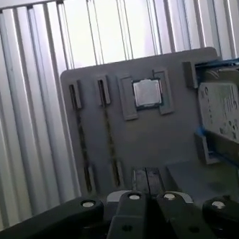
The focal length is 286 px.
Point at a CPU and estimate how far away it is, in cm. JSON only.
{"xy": [146, 94], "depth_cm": 35.7}
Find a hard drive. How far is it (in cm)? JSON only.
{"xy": [233, 121], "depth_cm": 27.0}
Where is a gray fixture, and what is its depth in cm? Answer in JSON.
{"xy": [171, 145], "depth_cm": 37.1}
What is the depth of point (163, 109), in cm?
36.1
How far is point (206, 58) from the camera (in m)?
0.368
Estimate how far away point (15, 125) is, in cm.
37.3
